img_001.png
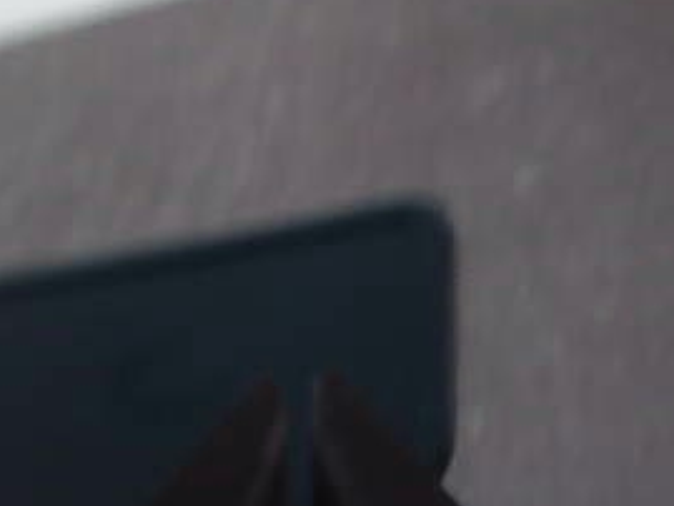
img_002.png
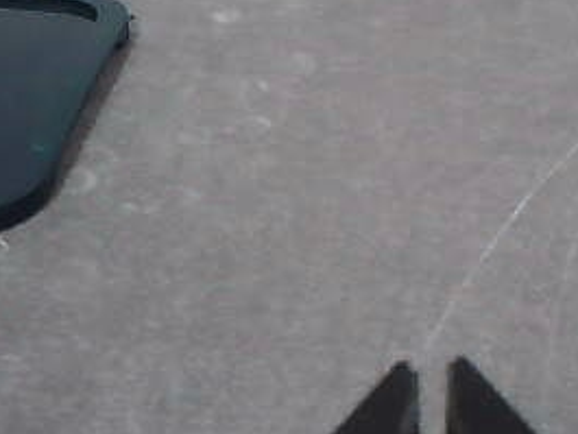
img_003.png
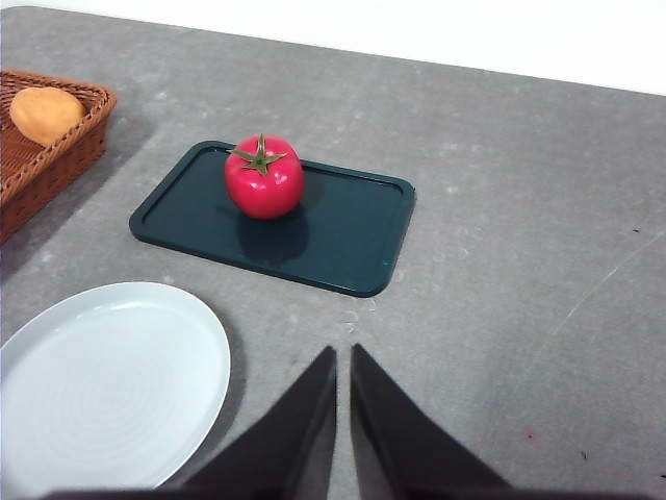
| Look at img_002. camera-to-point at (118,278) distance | 31 centimeters |
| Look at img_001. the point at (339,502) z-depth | 10 centimeters |
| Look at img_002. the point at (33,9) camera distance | 43 centimeters |
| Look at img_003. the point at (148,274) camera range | 43 centimeters |
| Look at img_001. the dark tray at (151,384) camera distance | 50 centimeters |
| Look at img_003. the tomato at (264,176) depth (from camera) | 43 centimeters |
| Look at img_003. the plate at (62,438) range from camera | 33 centimeters |
